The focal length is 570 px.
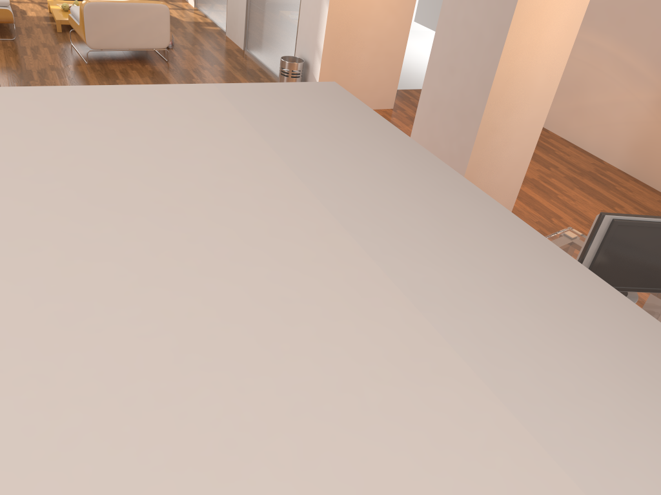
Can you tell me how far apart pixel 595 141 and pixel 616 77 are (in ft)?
2.21

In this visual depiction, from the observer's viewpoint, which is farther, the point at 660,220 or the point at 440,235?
the point at 660,220

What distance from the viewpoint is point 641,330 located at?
0.82 feet

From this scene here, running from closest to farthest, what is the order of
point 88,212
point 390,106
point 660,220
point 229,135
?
point 88,212 → point 229,135 → point 660,220 → point 390,106

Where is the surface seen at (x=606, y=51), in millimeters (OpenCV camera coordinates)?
(2828, -2014, 5866)

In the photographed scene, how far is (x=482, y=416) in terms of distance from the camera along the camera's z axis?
196mm

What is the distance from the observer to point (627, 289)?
247 centimetres

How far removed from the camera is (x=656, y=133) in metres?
5.54

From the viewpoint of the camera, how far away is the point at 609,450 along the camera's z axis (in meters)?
0.19

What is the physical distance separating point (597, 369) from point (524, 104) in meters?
4.11

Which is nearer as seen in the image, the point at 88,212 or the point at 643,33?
the point at 88,212

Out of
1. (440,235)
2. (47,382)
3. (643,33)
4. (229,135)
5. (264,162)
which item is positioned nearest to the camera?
(47,382)

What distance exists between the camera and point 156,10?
626cm

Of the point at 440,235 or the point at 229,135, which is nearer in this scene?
the point at 440,235

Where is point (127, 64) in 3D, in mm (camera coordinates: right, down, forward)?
(-2276, -2059, 6417)

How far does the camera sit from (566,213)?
16.0ft

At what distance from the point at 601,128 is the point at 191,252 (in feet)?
21.7

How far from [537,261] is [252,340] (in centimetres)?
16

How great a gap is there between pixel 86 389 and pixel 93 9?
670 centimetres

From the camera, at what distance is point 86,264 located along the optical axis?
0.76ft

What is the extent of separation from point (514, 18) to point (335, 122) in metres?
3.58

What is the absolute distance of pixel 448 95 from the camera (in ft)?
13.6

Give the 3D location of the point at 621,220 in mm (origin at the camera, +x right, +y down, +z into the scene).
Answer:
(1148, -108, 2260)
